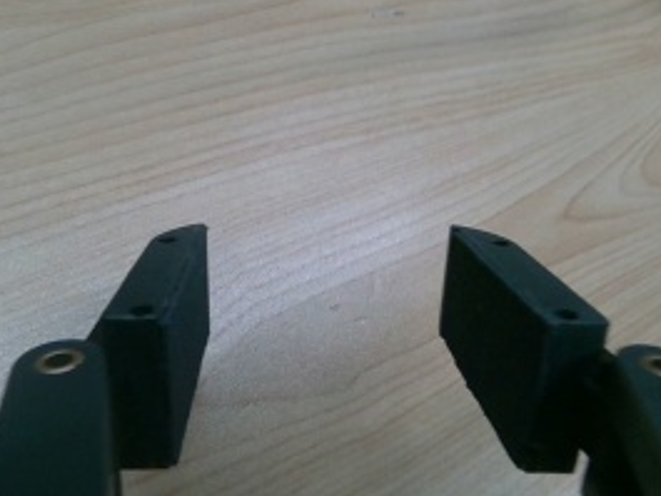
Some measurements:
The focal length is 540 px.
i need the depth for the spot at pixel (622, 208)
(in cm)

19.1

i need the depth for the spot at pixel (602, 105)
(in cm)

22.5

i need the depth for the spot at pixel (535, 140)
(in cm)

20.0

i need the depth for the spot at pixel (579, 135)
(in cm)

20.9

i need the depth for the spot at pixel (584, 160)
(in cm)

20.1

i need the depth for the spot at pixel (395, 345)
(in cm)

13.5

